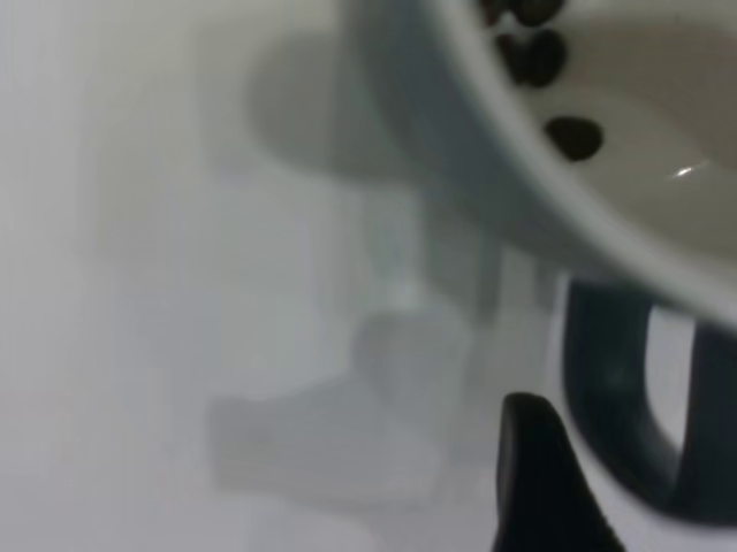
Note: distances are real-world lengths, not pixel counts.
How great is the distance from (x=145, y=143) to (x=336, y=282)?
5.5 centimetres

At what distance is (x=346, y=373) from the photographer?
0.579ft

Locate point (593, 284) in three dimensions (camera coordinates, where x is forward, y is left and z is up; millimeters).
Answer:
(168, -51, 0)

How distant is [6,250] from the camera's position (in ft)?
0.564

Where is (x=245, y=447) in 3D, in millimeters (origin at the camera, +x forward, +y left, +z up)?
(182, 34, -42)

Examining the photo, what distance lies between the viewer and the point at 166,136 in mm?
164

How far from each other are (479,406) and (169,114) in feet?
0.323

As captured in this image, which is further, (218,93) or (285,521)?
(285,521)

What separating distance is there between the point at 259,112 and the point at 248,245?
3.1 cm

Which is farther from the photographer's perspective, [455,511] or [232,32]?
[455,511]

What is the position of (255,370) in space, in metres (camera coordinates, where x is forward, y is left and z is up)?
(0.177, 0.030, -0.022)

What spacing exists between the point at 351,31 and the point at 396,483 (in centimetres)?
11.2

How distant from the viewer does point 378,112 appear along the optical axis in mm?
161

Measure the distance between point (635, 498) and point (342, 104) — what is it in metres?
0.123

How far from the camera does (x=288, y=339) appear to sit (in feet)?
0.574

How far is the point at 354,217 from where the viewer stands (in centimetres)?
16.7

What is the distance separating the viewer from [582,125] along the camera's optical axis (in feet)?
0.529

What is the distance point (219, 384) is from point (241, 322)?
0.018 metres

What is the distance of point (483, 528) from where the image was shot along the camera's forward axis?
0.086m

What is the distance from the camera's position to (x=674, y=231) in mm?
167
